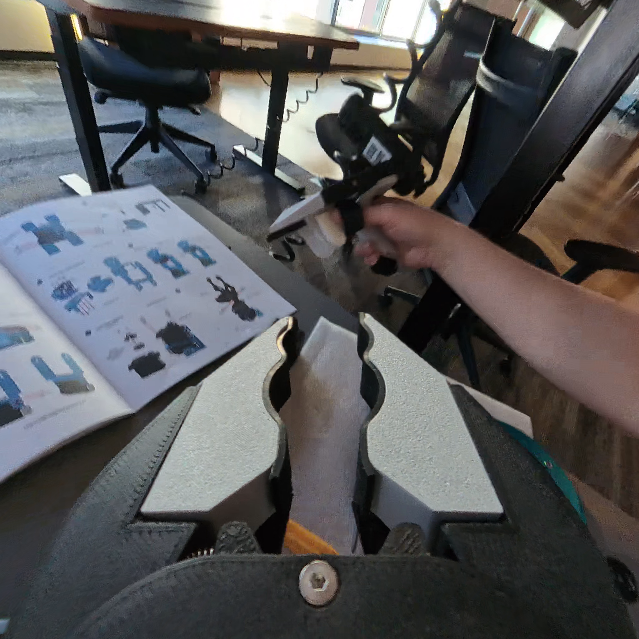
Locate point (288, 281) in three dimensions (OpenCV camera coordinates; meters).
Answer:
(-0.041, -0.048, 0.459)

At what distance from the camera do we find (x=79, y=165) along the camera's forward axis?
177.4 centimetres

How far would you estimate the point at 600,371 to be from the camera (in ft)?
1.019

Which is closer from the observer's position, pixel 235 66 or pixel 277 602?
pixel 277 602

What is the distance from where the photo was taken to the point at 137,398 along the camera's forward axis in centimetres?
29.2

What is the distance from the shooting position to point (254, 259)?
0.472 meters

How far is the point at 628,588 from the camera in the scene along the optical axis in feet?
0.887

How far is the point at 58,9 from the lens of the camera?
1.041 meters

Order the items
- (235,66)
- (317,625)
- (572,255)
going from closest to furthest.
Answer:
(317,625) < (572,255) < (235,66)

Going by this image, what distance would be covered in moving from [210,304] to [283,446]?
33.4cm

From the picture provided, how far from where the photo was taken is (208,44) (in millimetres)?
1235

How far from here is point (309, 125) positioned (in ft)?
10.150

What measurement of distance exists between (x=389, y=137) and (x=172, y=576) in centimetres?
43.1

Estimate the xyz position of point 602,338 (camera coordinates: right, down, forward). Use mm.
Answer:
(267, 20, 307)

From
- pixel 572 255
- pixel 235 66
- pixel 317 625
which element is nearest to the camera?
pixel 317 625

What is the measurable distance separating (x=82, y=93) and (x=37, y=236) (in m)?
1.215

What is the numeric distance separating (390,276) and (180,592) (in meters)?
1.816

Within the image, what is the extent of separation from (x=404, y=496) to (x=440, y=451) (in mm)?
15

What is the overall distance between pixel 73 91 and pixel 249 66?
0.608 m

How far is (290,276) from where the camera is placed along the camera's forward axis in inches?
18.38

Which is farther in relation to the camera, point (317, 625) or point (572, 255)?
point (572, 255)

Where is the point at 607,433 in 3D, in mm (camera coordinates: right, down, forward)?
(1249, 500, 1375)
